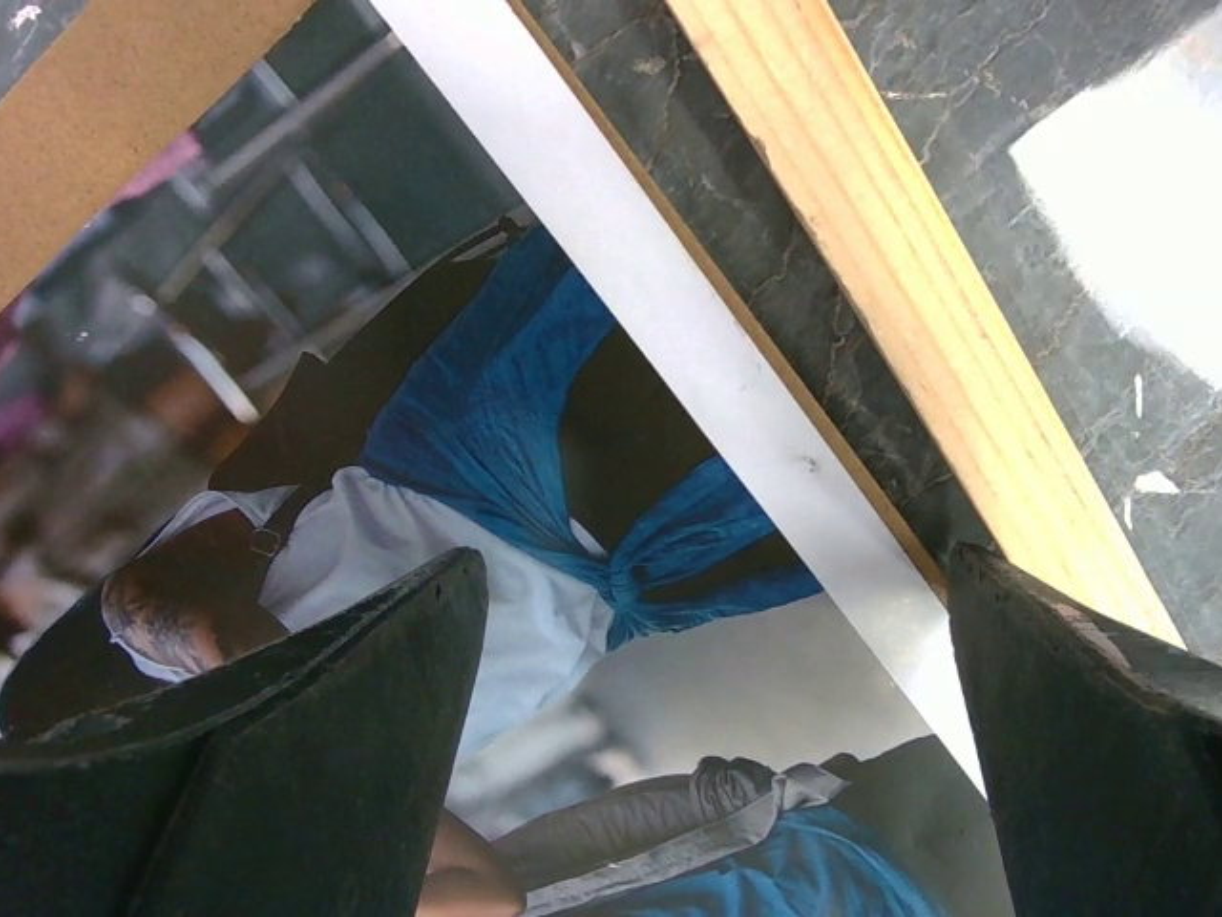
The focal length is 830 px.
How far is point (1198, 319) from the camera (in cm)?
13.8
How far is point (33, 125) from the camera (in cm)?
13.2
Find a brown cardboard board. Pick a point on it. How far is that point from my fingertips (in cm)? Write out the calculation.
Where the fingertips would meet: at (711, 564), depth ≈ 14.9 cm
Brown cardboard board: at (146, 62), depth ≈ 12.8 cm
Ahead = object depth - fingertip depth = 12.8 - 14.9 = -2.1 cm
Right of the fingertips ≈ -8.9 cm
Down from the fingertips ≈ -8.1 cm
Straight-line distance = √(ahead² + right² + down²) = √((-2.1)² + (-8.9)² + (-8.1)²) = 12.2 cm
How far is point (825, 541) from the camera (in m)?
0.148
